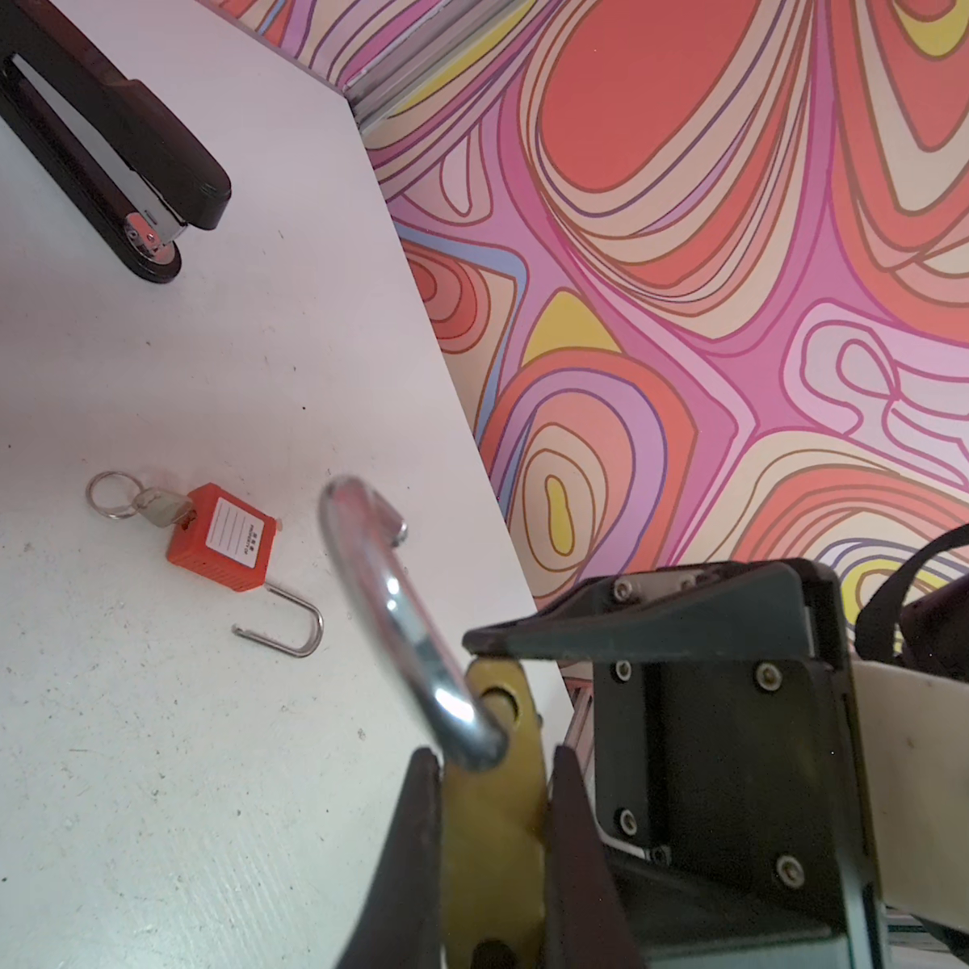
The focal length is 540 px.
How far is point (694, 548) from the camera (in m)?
0.615
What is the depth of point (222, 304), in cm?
35.9
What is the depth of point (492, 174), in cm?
62.7
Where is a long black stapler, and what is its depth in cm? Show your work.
Position in the image: (132, 166)
Opposite edges: (29, 147), (117, 70)
Size in the image = √((117 - 29)² + (147 - 70)²) = 117 px
Physical size ≈ 6.0 cm
Depth = focal length · physical size / size in the image = 540 · 6.0 / 117 = 27.7 cm
